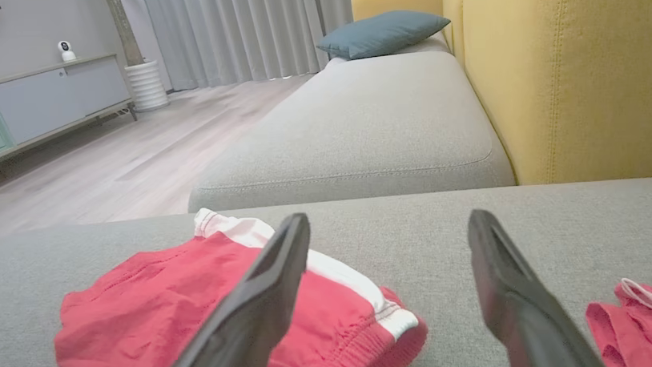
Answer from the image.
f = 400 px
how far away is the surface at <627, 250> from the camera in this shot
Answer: 26.7 centimetres.
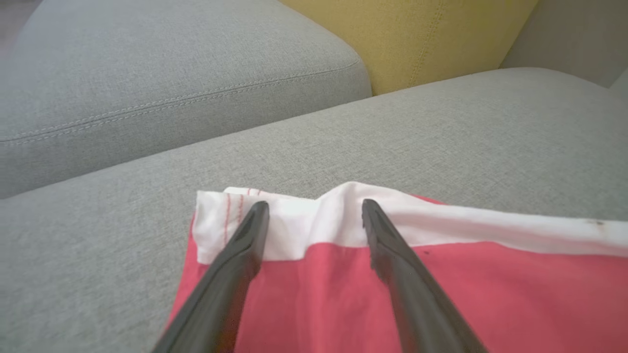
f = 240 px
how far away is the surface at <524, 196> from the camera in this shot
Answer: 14.3 centimetres.
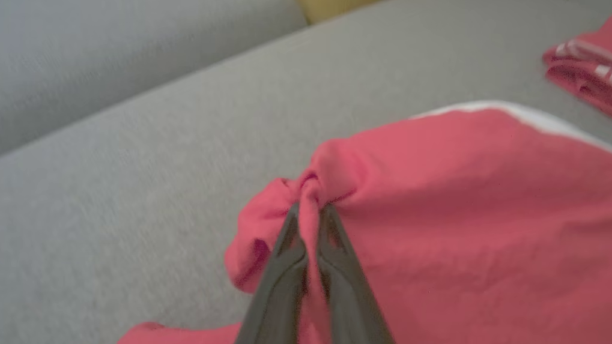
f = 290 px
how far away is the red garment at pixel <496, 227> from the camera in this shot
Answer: 12.1 centimetres.
